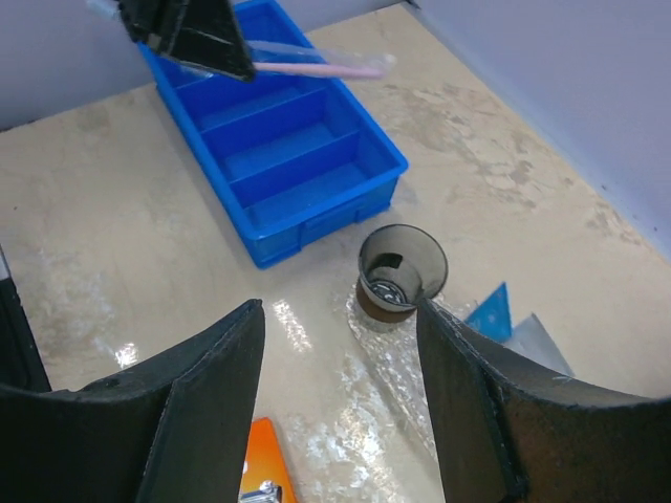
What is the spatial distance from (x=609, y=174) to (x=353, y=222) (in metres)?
0.392

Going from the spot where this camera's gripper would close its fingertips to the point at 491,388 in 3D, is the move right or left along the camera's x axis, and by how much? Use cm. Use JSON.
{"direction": "right", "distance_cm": 2.8}

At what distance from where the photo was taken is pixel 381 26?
2.308 feet

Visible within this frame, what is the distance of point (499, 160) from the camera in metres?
0.591

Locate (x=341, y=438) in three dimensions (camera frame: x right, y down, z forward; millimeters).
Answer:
(-3, 179, 406)

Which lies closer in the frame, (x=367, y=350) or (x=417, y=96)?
(x=367, y=350)

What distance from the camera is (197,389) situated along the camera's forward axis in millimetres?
81

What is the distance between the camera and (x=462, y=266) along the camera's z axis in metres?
0.507

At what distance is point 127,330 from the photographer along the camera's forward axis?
1.421 ft

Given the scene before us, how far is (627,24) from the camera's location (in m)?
0.496

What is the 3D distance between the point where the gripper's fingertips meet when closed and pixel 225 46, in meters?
0.244

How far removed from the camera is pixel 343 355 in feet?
1.456

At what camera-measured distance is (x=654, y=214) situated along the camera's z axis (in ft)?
1.868

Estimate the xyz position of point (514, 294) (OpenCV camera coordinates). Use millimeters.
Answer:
(206, 45, 496)

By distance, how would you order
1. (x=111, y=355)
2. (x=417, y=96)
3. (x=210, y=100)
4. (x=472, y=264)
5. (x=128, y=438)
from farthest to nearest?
(x=417, y=96)
(x=210, y=100)
(x=472, y=264)
(x=111, y=355)
(x=128, y=438)

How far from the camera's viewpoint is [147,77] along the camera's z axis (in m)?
0.608

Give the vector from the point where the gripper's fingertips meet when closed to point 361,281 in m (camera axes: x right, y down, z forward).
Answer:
(0.018, 0.004, 0.238)

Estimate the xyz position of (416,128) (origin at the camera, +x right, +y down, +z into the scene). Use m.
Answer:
(0.107, -0.190, 0.604)

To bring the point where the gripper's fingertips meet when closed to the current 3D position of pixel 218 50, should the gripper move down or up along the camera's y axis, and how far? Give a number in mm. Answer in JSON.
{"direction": "up", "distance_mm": 169}

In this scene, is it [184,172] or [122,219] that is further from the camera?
[184,172]

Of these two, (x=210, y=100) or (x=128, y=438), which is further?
(x=210, y=100)

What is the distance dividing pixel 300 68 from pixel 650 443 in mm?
356

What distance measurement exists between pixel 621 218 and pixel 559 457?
24.68 inches

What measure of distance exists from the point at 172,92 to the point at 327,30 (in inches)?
12.88

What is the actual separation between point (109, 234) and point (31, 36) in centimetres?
26.4

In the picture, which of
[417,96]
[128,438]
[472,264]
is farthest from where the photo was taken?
[417,96]

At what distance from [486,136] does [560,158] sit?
0.370 ft
